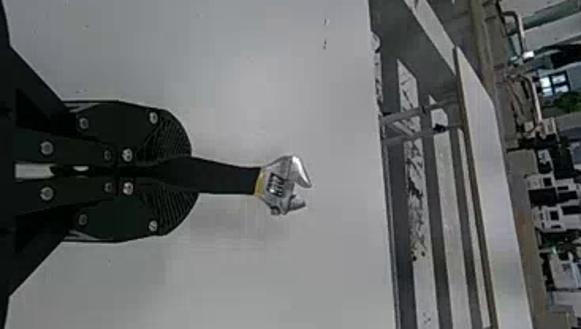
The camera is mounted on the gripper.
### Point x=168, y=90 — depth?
Estimated at 26.7 cm.

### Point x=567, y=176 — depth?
Estimated at 819.9 cm.

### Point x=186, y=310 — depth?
Estimated at 24.1 cm.

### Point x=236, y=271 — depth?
Estimated at 28.0 cm.

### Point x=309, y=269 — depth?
Estimated at 34.7 cm.

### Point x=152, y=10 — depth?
Estimated at 27.1 cm.

